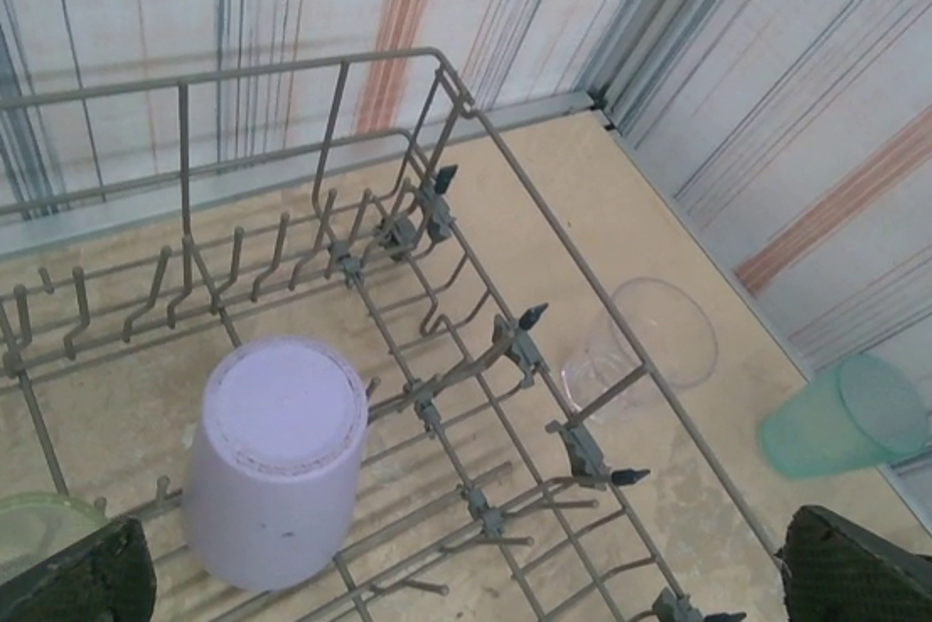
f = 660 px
How wide is the lavender plastic tumbler where the fingers would close on it? Report lengths in inches.
Answer: Approximately 2.5 inches.
What's the distance from my viewpoint to the lavender plastic tumbler? Report lengths in inches.
Answer: Approximately 9.3 inches.
